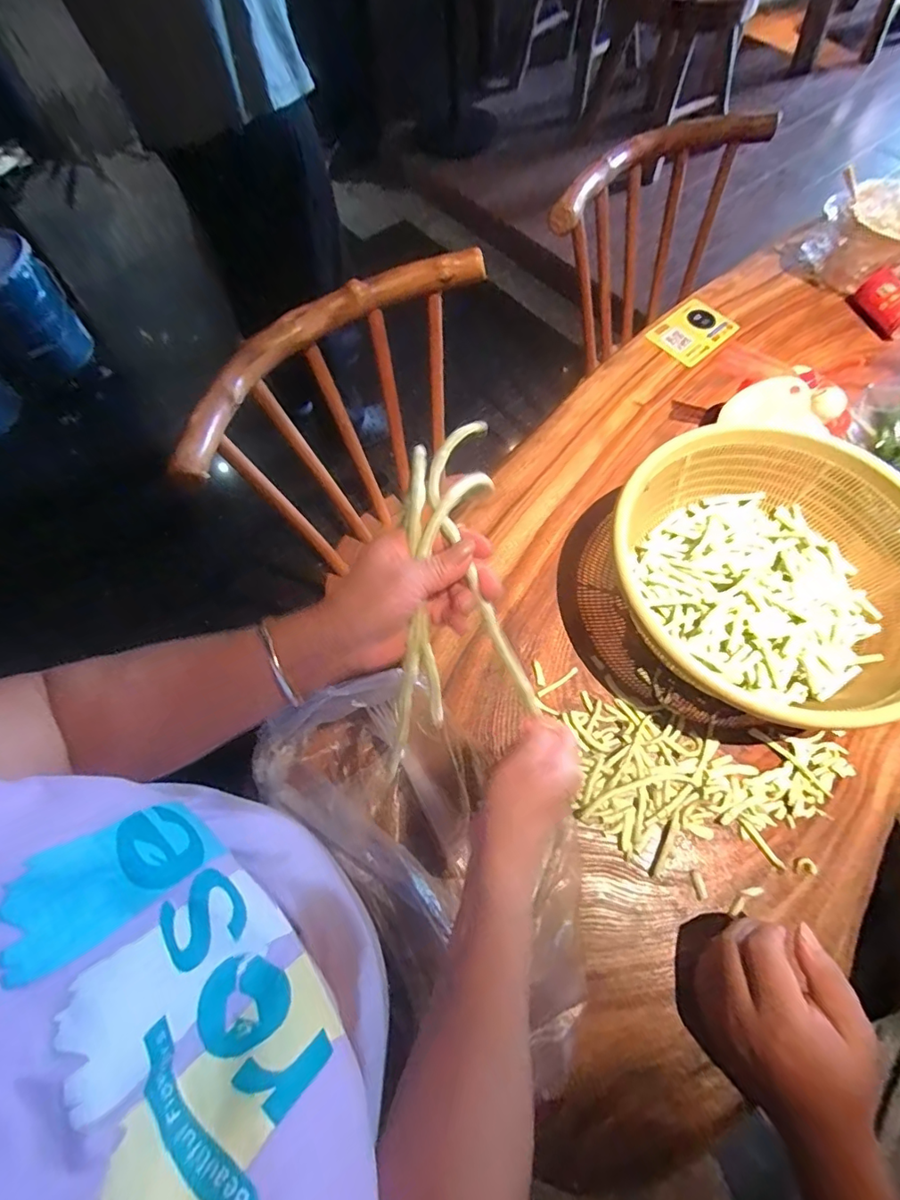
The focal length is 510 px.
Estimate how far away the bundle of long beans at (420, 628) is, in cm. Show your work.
Edges: (482, 422), (391, 775)
True size ≈ 24.6 cm
Size in the image = √((482 − 391)² + (775 − 422)²) = 365 px
Distance from the camera = focal length × true size / size in the image = 510 × 24.6 / 365 = 34.4 cm
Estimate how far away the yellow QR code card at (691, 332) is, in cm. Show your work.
Edges: (645, 336), (738, 325)
True size ≈ 14.0 cm
Size in the image = √((738 − 645)² + (336 − 325)²) = 94 px
Distance from the camera = focal length × true size / size in the image = 510 × 14.0 / 94 = 76.0 cm
